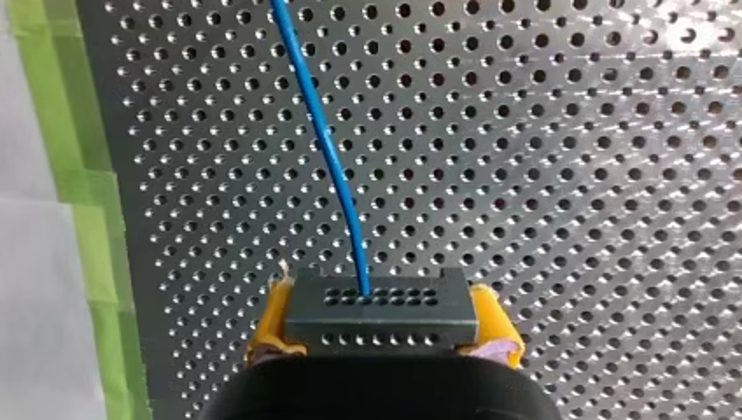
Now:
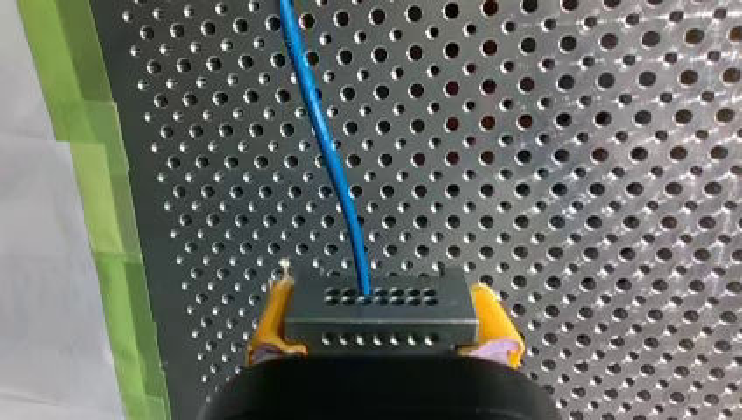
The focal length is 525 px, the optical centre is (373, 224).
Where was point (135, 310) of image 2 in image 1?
[125, 352]
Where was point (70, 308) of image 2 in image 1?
[64, 349]
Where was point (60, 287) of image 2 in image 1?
[55, 330]
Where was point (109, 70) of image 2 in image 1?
[110, 146]
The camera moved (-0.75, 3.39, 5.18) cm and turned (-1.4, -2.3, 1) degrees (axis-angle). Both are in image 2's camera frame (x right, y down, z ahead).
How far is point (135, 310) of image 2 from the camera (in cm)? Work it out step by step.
Same point in image 1: (125, 352)
Lens distortion: small
Corrected for the turn = (125, 352) rotated by (1.4, 2.3, -1) degrees = (154, 340)
Disparity in y = 340 − 310 = 30 px
Pixels from centre = 340 − 224 = 116 px
Depth = (focal length × move down − pixels from centre × move ahead) / disparity = (525 × 3.39 − 116 × 5.18) / 30 = (1779.75 − 600.88) / 30 = 1178.87 / 30 = 39.3 cm
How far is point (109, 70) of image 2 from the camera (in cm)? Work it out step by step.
Same point in image 1: (110, 146)
Lens distortion: small
Corrected for the turn = (110, 146) rotated by (1.4, 2.3, -1) degrees = (134, 139)
Disparity in y = 139 − 70 = 69 px
Pixels from centre = 139 − 224 = -85 px
Depth = (focal length × move down − pixels from centre × move ahead) / disparity = (525 × 3.39 − (-85) × 5.18) / 69 = (1779.75 − (-440.3)) / 69 = 2220.05 / 69 = 32.2 cm
